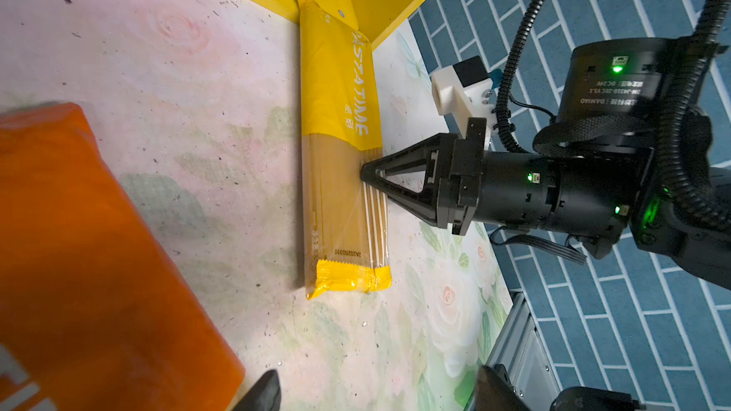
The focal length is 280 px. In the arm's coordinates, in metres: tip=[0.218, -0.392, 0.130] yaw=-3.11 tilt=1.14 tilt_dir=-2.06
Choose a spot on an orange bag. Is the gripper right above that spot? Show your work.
Orange bag: pixel (112, 363)
Going straight down, the gripper lands at: (244, 375)
Error right in the image ≈ -0.058 m
Error up in the image ≈ 0.006 m
Image right, in the arm's axes = (cos(yaw), sin(yaw)) = (cos(-3.11), sin(-3.11)) = (-1.000, -0.032)
Image up, in the arm's axes = (-sin(yaw), cos(yaw)) = (0.032, -1.000)
Move = error right × image right + error up × image up = -0.058 × (-1.000, -0.032) + 0.006 × (0.032, -1.000) = (0.058, -0.004) m
Target = tip + move = (0.218, -0.392) + (0.058, -0.004) = (0.276, -0.396) m
Length of the move = √(0.058² + (-0.004)²) = 0.058 m
Lined up (within 0.02 m)? 0.058 ≥ 0.02, so no
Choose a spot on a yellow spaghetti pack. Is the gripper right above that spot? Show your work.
Yellow spaghetti pack: pixel (346, 262)
Going straight down, the gripper lands at: (244, 375)
Error right in the image ≈ 0.059 m
Error up in the image ≈ 0.068 m
Image right, in the arm's axes = (cos(yaw), sin(yaw)) = (cos(-3.11), sin(-3.11)) = (-1.000, -0.032)
Image up, in the arm's axes = (-sin(yaw), cos(yaw)) = (0.032, -1.000)
Move = error right × image right + error up × image up = 0.059 × (-1.000, -0.032) + 0.068 × (0.032, -1.000) = (-0.057, -0.070) m
Target = tip + move = (0.218, -0.392) + (-0.057, -0.070) = (0.161, -0.462) m
Length of the move = √((-0.057)² + (-0.070)²) = 0.090 m
Lined up (within 0.02 m)? 0.090 ≥ 0.02, so no
